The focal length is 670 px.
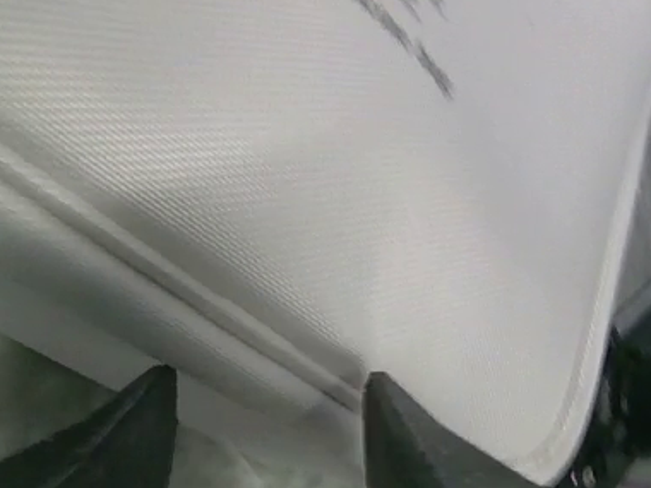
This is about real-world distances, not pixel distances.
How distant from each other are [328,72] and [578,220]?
0.363ft

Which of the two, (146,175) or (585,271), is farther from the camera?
(585,271)

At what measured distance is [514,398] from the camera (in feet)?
0.614

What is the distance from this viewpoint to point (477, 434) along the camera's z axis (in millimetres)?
175

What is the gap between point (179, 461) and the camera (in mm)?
215

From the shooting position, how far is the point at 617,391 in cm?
40.3

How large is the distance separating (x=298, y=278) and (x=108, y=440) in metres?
0.053

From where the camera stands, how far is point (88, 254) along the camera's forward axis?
11.3 cm

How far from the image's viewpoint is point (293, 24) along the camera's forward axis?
0.143m

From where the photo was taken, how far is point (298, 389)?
142 mm

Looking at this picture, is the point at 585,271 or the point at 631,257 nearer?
the point at 585,271

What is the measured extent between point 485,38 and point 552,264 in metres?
0.069

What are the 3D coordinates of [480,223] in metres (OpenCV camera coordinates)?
(0.041, -0.005, 0.182)

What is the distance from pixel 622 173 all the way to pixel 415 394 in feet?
0.425

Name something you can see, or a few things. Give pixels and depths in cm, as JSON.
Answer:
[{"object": "white case", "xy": [264, 112], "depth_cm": 13.5}]

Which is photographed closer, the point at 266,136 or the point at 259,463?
the point at 266,136

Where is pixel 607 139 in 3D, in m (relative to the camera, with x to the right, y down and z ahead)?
(0.095, -0.035, 0.235)

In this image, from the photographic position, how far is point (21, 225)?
0.351 ft
